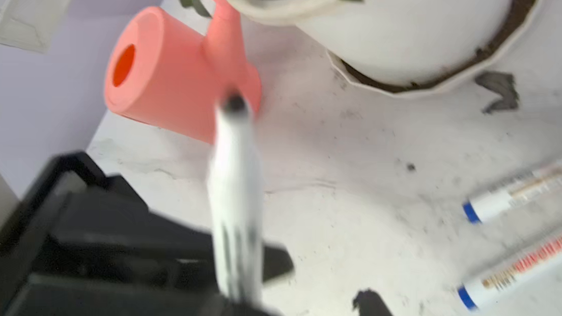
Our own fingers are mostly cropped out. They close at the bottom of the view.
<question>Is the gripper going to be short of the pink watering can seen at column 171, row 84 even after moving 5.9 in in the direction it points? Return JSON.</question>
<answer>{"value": true}</answer>
